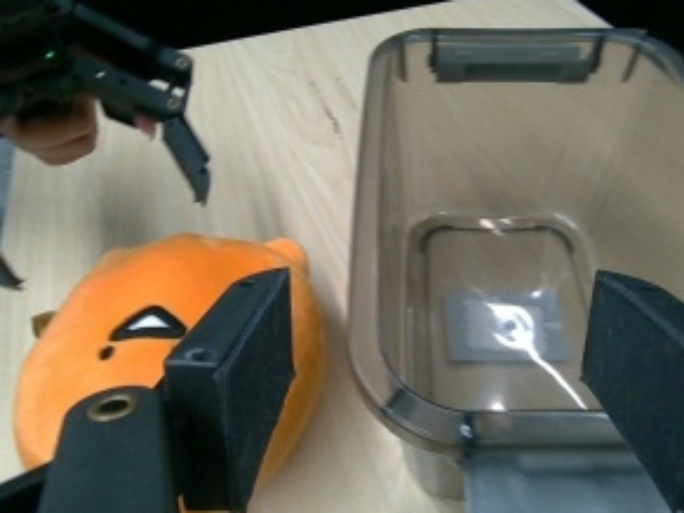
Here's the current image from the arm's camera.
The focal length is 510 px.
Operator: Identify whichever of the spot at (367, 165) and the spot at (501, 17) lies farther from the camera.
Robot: The more distant is the spot at (501, 17).
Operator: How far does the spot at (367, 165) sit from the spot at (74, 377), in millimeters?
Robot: Best guess: 136 millimetres.
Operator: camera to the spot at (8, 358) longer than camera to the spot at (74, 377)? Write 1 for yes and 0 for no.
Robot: 1
